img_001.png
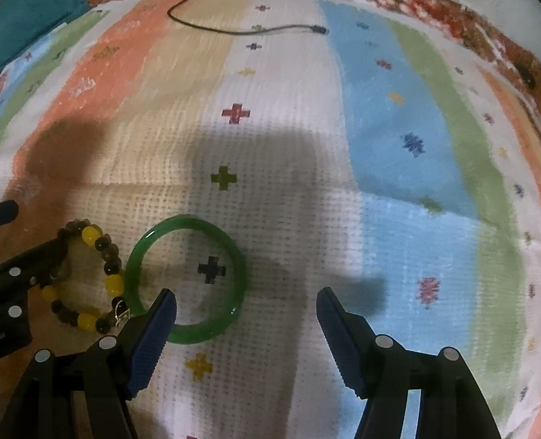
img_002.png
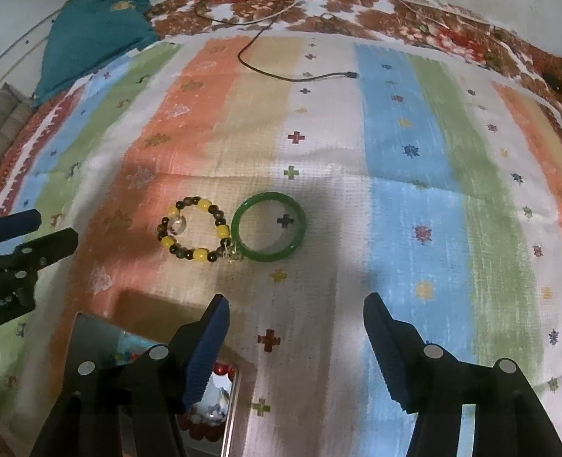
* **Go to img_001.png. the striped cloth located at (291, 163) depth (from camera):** 16 cm.
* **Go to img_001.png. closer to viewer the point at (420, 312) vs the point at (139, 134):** The point at (420, 312).
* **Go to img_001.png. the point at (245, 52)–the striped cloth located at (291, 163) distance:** 14 cm.
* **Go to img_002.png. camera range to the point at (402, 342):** 8 cm.
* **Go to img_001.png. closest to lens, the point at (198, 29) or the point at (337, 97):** The point at (337, 97).
